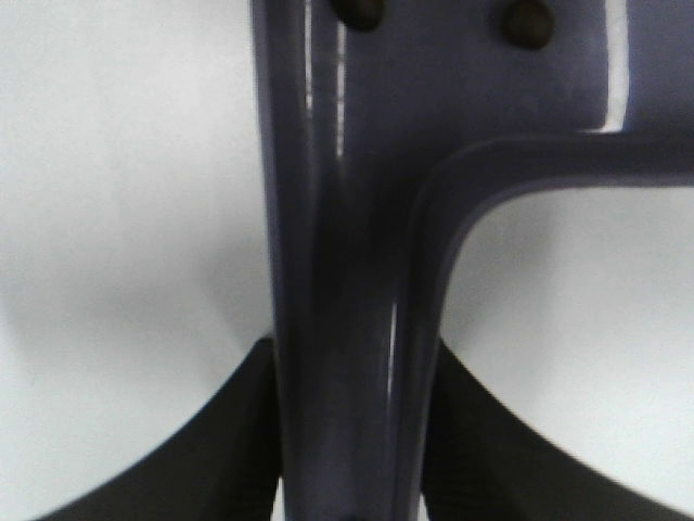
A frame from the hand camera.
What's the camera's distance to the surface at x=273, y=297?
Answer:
12.5cm.
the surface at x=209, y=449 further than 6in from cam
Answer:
No.
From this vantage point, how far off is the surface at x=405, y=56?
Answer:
11.0cm.
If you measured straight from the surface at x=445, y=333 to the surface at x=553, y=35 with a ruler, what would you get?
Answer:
6.9cm.
